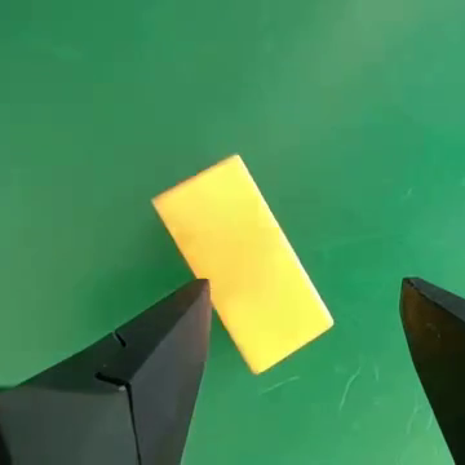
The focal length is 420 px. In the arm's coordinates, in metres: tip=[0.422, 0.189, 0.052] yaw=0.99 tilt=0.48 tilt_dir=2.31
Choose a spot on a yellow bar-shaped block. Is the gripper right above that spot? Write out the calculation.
Yellow bar-shaped block: at (242, 262)
Spot straight below the gripper: (308, 297)
Error right in the image ≈ -0.019 m
Error up in the image ≈ 0.009 m
Image right, in the arm's axes = (cos(yaw), sin(yaw)) = (cos(0.99), sin(0.99)) = (0.549, 0.836)
Image up, in the arm's axes = (-sin(yaw), cos(yaw)) = (-0.836, 0.549)
Move = error right × image right + error up × image up = -0.019 × (0.549, 0.836) + 0.009 × (-0.836, 0.549) = (-0.018, -0.011) m
Target = tip + move = (0.422, 0.189) + (-0.018, -0.011) = (0.404, 0.178) m
Length of the move = √((-0.018)² + (-0.011)²) = 0.021 m
Lined up (within 0.02 m)? 0.021 ≥ 0.02, so no
